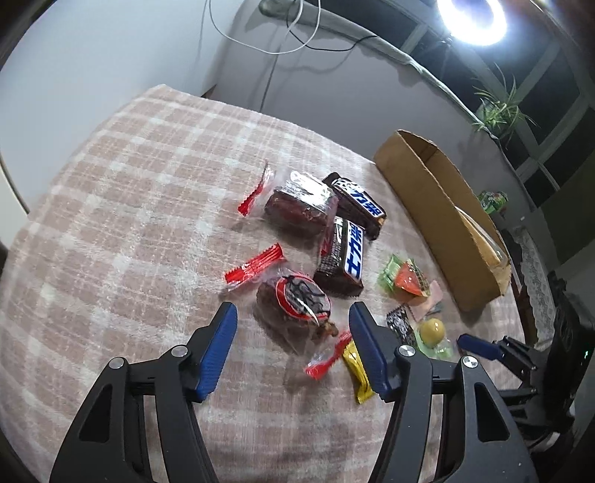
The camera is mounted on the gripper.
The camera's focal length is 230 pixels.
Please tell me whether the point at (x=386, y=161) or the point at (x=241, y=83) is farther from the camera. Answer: The point at (x=241, y=83) is more distant.
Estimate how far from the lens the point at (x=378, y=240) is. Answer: It's roughly 21.6 cm from the lens.
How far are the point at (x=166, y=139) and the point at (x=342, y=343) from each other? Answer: About 22.0 cm, straight-line.
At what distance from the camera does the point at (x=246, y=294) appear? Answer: It's 13.8 cm away.
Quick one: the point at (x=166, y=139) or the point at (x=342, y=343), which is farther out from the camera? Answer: My answer is the point at (x=166, y=139).
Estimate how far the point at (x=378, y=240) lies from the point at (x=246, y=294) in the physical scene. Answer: I get 14.2 cm.
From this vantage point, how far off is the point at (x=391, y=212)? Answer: Looks like 25.3 cm.
